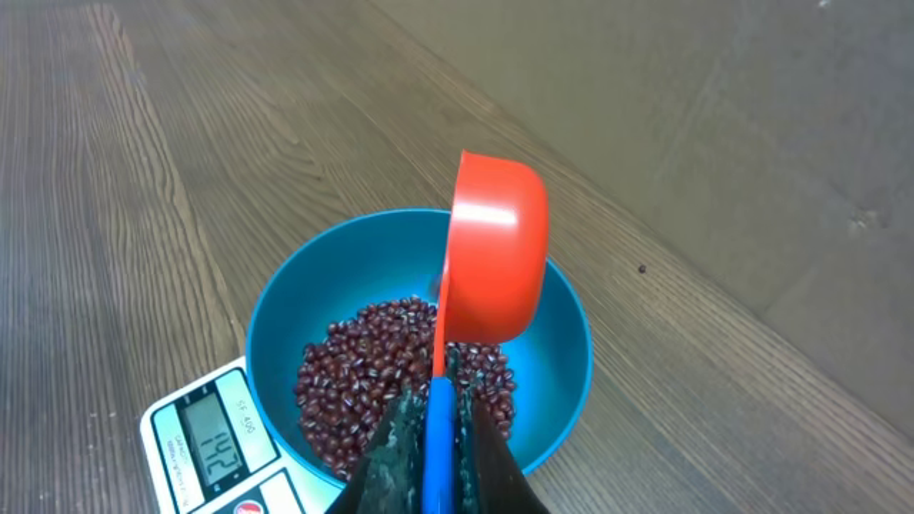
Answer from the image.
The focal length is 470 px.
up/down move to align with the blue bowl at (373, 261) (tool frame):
Down: 0.057 metres
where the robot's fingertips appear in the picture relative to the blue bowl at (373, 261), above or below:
Below
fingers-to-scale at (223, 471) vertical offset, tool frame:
Down: 0.144 metres
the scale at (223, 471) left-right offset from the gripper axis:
Left: 0.128 metres
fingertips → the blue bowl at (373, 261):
0.212 metres
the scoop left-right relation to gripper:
Right
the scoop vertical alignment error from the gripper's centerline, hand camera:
Up: 0.028 metres
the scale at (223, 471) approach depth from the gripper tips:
0.109 metres
